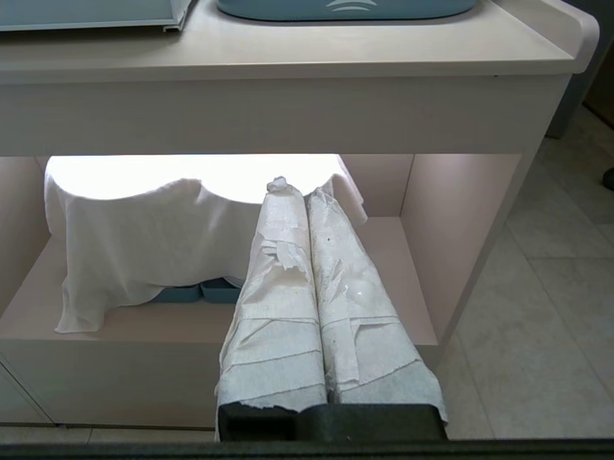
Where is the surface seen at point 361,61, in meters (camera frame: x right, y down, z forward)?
(0.053, -0.165, 0.414)

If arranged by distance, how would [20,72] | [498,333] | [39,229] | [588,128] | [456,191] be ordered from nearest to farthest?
[20,72] < [456,191] < [39,229] < [498,333] < [588,128]

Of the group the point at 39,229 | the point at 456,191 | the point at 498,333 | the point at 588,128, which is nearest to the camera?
the point at 456,191

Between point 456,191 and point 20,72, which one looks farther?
point 456,191

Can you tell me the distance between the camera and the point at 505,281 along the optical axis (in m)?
1.387

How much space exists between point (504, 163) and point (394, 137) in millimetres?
161

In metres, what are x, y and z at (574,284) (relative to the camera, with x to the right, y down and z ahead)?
(0.839, 0.173, 1.391)

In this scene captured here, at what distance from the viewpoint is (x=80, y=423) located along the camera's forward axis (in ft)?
3.149

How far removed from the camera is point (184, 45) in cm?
44.1

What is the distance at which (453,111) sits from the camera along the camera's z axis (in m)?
0.460

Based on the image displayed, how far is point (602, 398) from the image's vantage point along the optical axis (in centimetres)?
113.5

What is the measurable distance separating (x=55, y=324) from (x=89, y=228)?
0.227m

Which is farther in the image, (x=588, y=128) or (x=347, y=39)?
(x=588, y=128)

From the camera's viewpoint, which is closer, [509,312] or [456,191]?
[456,191]

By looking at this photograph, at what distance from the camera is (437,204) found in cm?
76.7

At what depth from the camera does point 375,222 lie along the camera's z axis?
1.007 metres

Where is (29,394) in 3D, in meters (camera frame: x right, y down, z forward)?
(-0.613, 0.364, 0.864)

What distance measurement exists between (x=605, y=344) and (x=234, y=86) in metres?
1.312

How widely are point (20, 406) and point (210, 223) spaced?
689mm

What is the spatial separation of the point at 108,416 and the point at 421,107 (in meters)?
0.950

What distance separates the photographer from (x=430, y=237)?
0.804 meters

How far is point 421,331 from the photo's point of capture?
77.8 centimetres

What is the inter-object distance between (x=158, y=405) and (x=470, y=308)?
3.047 ft
